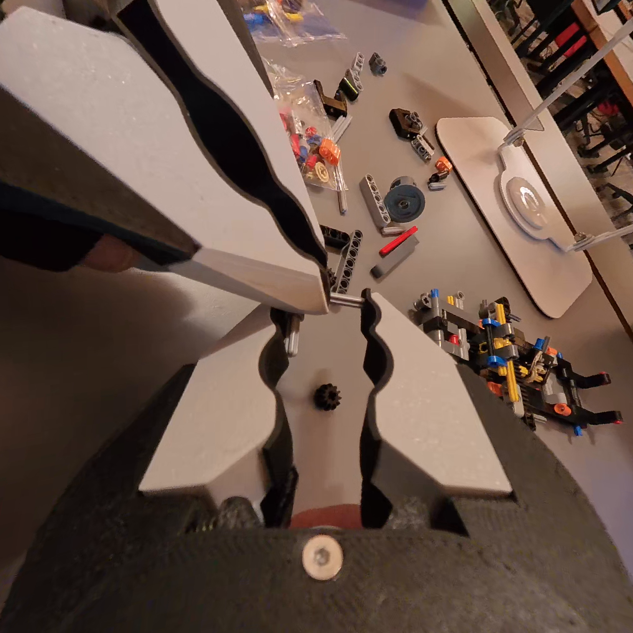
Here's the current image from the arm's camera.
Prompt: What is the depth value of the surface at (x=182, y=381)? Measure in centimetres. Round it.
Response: 9

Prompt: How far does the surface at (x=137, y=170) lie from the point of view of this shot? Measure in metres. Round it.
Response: 0.06

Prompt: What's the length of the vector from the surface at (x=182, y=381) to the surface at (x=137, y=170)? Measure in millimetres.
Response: 49

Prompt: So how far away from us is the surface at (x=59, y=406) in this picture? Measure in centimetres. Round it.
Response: 12

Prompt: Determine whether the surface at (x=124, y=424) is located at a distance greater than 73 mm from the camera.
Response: Yes.

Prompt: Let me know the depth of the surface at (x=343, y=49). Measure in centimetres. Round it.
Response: 30

